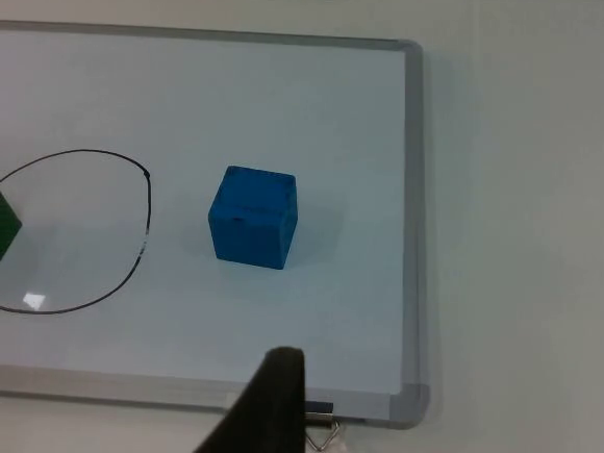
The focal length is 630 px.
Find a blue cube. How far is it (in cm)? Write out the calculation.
Location: (254, 217)
Endpoints: (244, 264), (261, 169)
Size in the image = √((261 - 244)² + (264 - 169)²) = 97 px
Physical size ≈ 7.0 cm
Distance from the camera = focal length · physical size / size in the image = 630 · 7.0 / 97 = 45.5 cm
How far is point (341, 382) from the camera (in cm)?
40.5
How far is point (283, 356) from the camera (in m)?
0.112
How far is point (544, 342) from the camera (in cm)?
42.8
